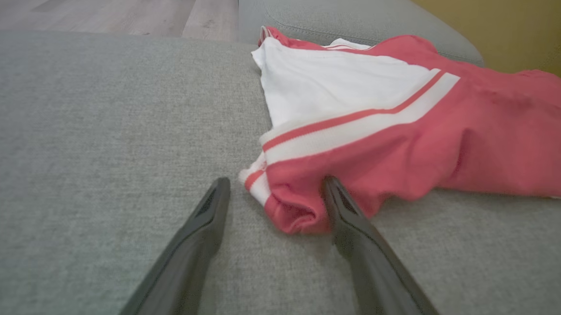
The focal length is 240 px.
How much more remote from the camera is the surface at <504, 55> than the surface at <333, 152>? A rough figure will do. 45 cm
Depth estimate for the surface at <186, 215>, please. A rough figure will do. 9 cm
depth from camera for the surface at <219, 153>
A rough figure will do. 11 cm
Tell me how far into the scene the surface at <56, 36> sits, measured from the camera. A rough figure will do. 19 cm
